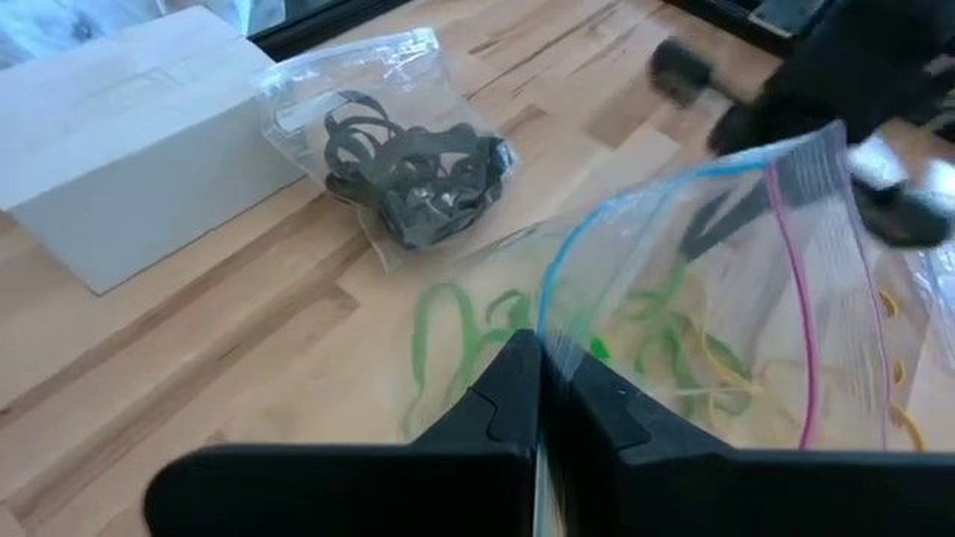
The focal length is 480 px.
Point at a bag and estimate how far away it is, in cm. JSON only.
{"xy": [369, 120], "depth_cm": 31.4}
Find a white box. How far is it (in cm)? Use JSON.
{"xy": [141, 158], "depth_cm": 25.0}
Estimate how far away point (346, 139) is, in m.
0.301
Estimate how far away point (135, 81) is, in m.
0.272
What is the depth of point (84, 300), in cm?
28.1
